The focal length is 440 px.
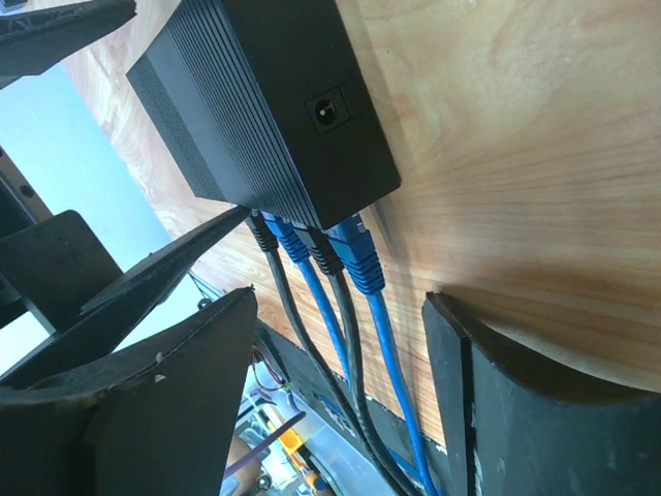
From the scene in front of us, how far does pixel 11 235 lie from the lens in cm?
18.2

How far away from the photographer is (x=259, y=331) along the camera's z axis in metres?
0.48

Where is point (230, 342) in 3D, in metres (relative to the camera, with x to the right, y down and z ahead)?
(-0.026, 0.025, 0.120)

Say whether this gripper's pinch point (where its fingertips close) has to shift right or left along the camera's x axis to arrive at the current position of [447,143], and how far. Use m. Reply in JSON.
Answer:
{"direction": "right", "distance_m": 0.024}

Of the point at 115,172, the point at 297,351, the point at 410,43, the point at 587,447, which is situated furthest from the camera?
the point at 115,172

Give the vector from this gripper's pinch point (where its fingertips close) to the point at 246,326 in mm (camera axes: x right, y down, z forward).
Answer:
(-29, 6, -14)

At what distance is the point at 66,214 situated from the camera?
0.21m

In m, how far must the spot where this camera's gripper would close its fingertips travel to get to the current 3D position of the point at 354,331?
0.04

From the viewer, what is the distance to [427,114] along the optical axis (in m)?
0.10

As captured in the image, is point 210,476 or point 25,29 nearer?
point 210,476

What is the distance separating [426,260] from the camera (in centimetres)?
14.0

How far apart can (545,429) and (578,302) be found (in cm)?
5.2

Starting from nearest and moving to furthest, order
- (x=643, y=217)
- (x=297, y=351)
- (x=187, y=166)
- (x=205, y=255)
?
(x=643, y=217) < (x=187, y=166) < (x=297, y=351) < (x=205, y=255)

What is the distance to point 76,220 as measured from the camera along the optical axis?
210 mm

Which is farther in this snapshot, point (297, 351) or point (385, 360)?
point (297, 351)

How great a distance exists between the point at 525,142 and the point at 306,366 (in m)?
0.35

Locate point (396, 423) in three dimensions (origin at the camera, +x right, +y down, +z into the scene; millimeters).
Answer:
(41, 109, 274)

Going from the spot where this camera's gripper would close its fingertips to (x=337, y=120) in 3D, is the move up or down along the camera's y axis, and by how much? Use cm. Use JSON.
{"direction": "up", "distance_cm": 5.0}

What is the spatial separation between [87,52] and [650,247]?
491mm

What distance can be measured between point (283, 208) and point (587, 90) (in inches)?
3.48

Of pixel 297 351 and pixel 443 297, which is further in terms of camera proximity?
pixel 297 351

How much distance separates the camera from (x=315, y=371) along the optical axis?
0.39m

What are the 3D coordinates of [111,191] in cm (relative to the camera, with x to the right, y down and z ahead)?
(-35.4, -9.1, 73.9)

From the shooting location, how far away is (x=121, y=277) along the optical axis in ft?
0.63

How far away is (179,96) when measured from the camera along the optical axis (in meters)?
0.16

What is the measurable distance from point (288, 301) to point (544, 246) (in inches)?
6.43

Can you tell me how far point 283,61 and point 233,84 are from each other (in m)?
0.02
